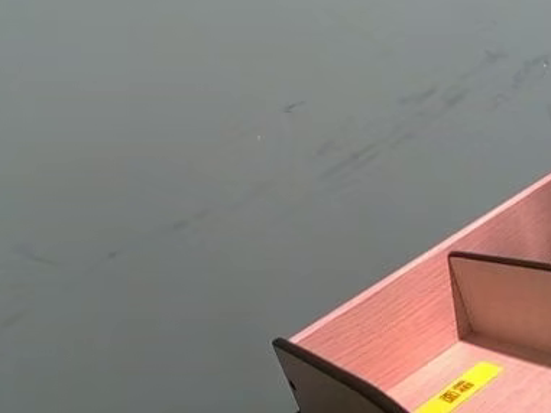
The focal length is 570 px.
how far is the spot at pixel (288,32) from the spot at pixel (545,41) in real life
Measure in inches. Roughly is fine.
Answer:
9 inches
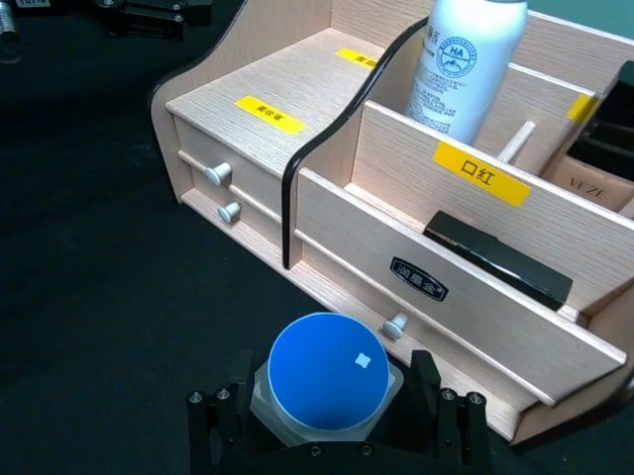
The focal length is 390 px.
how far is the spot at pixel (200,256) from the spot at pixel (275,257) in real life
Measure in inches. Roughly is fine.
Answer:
2 inches
